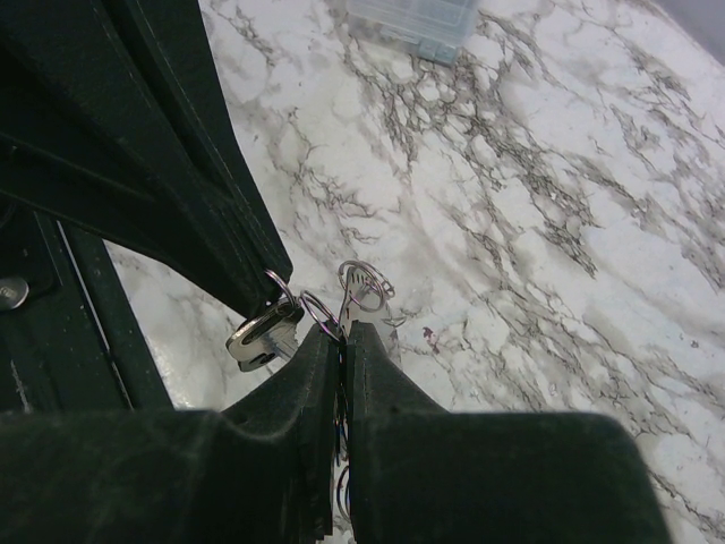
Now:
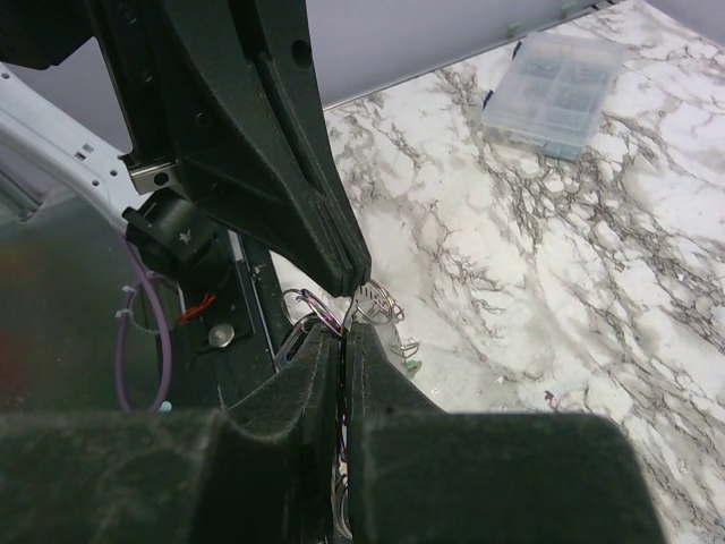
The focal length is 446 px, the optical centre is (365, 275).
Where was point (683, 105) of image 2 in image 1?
[556, 10]
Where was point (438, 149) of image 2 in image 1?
[296, 42]
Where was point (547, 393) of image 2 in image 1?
[426, 330]
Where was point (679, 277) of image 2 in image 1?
[551, 196]
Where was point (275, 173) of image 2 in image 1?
moved
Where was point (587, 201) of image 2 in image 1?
[463, 112]
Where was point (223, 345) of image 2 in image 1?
[15, 305]
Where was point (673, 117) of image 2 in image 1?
[547, 21]
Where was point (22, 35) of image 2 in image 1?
moved
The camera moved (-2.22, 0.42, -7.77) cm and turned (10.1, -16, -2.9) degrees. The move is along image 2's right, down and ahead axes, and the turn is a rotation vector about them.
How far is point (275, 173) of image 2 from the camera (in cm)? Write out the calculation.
Match in image 1: it moved, so can't triangulate
Depth by eye ≈ 14.3 cm
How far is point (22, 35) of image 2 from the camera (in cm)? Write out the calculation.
Match in image 1: it moved, so can't triangulate
Depth by eye ≈ 15.1 cm
